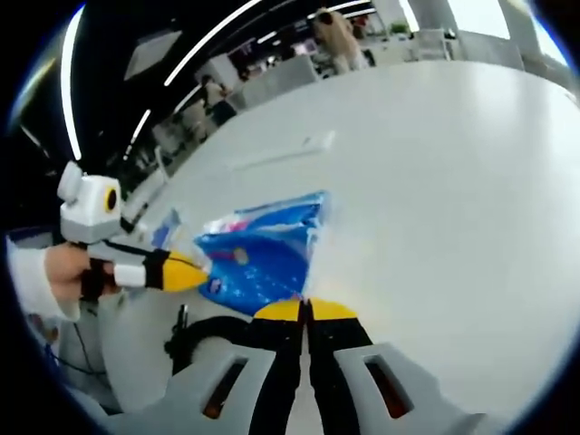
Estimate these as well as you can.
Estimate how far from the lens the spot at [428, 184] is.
5.5 inches
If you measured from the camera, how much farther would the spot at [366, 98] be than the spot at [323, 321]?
9.8 inches
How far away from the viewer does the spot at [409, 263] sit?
4.3 inches
